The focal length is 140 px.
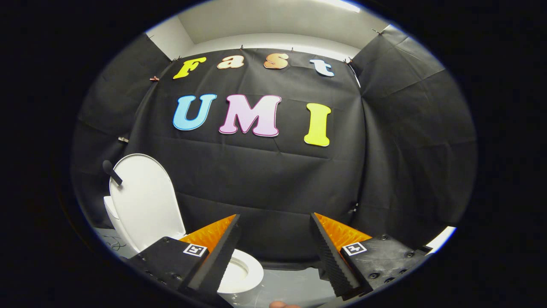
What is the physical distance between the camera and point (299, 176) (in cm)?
75.1

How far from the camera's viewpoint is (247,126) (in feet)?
2.584

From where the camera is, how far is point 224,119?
0.789 metres

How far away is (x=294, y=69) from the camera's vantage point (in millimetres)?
900

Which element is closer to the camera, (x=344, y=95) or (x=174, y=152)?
(x=174, y=152)

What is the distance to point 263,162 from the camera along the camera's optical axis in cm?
75.6

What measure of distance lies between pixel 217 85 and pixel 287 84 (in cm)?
51.8

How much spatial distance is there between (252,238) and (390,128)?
1.133m

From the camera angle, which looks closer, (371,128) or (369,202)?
(369,202)

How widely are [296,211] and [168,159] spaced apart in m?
0.888

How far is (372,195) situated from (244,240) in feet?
2.688

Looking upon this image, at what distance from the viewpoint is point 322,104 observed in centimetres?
84.4

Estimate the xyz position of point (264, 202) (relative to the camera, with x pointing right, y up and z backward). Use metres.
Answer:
(-0.071, -0.261, -0.718)

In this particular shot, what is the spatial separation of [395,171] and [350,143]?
1.182ft

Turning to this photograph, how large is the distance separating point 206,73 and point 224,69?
17.3 centimetres

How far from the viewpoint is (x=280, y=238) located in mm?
676

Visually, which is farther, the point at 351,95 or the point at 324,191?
the point at 351,95

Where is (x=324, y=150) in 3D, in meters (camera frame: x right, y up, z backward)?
(0.274, 0.059, -0.783)

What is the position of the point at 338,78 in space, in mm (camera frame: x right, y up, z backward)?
(519, 793, -913)

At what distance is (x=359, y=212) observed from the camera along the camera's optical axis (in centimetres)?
71.6

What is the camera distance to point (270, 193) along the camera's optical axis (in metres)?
0.728
